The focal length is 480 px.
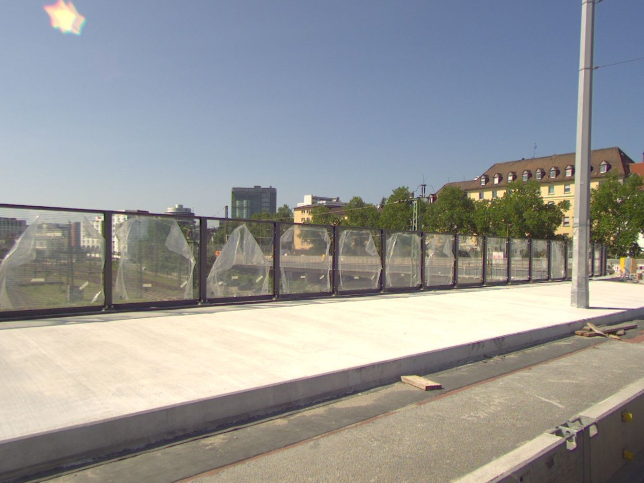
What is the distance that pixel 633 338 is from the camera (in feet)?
30.7

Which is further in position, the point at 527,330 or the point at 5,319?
the point at 527,330

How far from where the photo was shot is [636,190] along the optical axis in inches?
3161

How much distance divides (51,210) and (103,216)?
869 millimetres

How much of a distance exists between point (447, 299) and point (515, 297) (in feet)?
7.84

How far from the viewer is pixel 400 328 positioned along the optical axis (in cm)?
819

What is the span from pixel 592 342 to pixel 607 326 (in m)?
1.86

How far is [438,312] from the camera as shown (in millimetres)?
10168

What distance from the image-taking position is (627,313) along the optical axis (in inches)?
487

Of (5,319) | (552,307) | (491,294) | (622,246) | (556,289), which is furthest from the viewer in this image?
(622,246)

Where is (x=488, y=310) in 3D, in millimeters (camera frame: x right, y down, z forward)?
(3701, 1487, 10935)

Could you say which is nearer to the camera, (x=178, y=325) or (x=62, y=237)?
(x=178, y=325)

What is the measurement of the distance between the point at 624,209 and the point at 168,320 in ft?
293

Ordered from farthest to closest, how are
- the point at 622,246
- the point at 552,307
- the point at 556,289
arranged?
1. the point at 622,246
2. the point at 556,289
3. the point at 552,307

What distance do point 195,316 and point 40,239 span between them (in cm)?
293

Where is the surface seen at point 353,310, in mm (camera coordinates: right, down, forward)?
(646, 1369, 9874)

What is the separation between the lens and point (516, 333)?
8.36m

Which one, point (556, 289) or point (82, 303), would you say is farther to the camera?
point (556, 289)

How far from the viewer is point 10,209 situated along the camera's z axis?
7.67 m

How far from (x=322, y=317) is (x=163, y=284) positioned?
3.36 m

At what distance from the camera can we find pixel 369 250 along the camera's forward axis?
1374 centimetres

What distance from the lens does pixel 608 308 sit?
40.2 ft

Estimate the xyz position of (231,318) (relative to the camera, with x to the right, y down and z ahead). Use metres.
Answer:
(-1.61, 1.31, 8.38)
